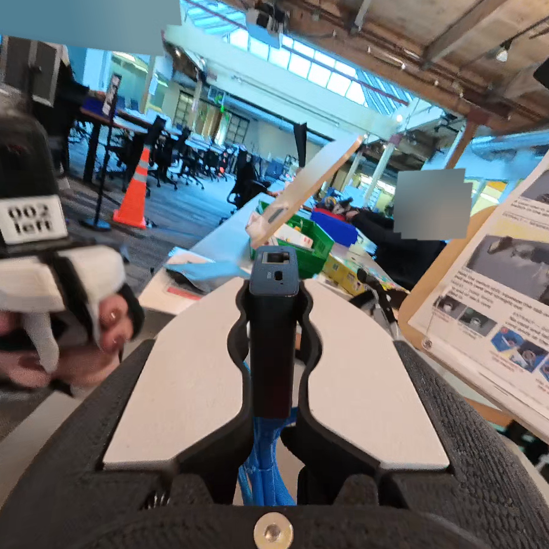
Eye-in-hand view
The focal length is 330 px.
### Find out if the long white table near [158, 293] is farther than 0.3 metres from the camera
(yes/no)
yes

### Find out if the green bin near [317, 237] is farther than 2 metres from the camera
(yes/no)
no

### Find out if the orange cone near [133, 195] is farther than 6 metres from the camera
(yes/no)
no

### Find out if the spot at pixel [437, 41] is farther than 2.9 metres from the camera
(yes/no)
yes

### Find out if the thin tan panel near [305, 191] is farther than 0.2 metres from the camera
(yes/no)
yes

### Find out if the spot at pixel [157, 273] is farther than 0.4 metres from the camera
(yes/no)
yes

